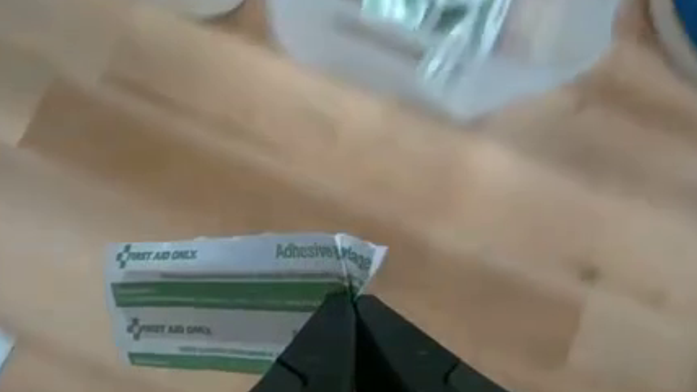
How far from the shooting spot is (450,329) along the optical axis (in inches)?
10.25

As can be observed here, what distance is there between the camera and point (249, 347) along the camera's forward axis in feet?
0.404

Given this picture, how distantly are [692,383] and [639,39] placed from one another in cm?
18.5

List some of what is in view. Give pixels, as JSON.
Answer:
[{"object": "clear bin", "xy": [445, 12]}, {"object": "green-and-white strip packet", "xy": [225, 303]}]

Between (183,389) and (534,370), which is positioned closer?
(183,389)

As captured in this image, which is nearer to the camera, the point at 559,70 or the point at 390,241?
the point at 390,241

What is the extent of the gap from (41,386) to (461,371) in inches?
8.80

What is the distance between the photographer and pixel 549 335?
269 mm

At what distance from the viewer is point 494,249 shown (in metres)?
0.272

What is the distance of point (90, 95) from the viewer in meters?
0.250

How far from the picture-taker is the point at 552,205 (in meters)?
0.282

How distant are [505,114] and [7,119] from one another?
250 mm

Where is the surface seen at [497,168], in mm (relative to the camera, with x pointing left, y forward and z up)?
(-76, 280, 14)

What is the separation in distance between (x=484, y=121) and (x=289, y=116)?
0.335 feet

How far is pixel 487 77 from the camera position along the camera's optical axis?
0.288 meters

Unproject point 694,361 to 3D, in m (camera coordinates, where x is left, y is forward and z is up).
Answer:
(-0.178, 0.279, -0.086)

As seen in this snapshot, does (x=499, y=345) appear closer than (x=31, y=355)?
No

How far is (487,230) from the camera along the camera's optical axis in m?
0.273
